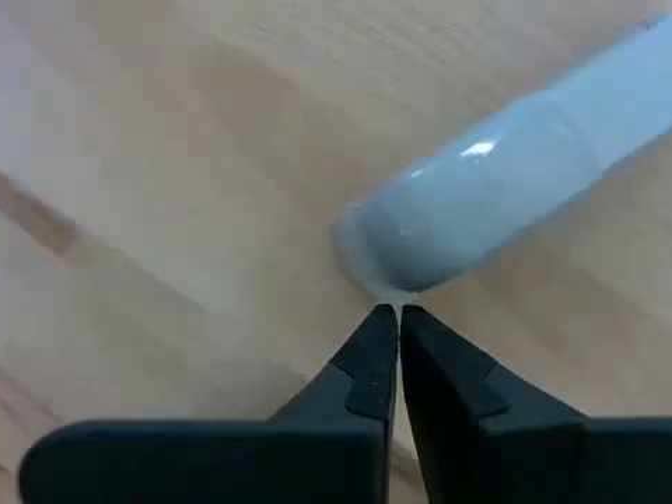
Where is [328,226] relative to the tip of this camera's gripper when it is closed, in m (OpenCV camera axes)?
(-0.022, -0.036, 0.200)

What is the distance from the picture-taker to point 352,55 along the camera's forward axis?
306 millimetres

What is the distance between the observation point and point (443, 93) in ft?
0.987

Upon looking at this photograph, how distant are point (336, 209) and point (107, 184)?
16.0 centimetres

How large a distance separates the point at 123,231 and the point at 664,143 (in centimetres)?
37.0

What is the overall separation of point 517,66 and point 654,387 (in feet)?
0.752

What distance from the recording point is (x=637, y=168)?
11.43 inches

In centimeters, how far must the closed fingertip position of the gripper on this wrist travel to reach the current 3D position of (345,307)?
20.5

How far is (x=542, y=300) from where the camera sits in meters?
0.297

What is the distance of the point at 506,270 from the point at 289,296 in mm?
147

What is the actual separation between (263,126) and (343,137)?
5.5cm

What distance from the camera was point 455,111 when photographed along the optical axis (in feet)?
0.985

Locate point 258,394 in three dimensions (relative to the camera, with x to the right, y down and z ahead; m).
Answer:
(-0.053, 0.098, 0.320)

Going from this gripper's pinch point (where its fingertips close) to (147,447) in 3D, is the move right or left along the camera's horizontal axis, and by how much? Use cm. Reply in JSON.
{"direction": "left", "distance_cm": 3.2}

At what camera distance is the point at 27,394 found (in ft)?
1.074

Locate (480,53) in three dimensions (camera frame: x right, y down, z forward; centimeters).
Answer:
(9.7, -13.3, 29.8)

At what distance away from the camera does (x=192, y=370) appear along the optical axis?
1.056ft

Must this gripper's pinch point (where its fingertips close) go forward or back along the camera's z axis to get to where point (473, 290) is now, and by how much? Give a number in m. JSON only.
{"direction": "forward", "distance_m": 0.188}

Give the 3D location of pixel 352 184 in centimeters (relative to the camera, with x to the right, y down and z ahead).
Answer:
(1.1, -4.5, 30.6)

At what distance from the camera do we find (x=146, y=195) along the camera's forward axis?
0.321 m

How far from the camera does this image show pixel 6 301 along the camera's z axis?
13.04 inches

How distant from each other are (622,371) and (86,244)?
14.66 inches
